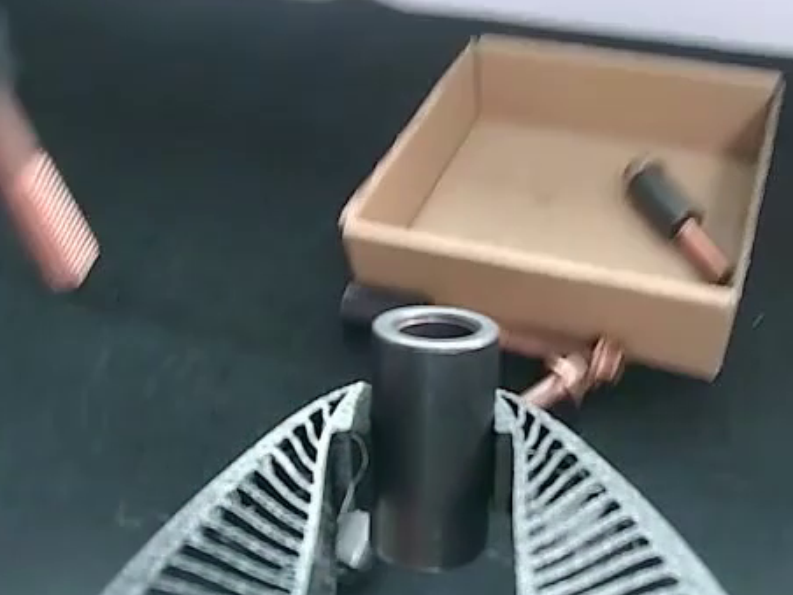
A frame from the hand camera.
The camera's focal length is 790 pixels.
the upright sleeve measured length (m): 0.041
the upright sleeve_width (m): 0.018
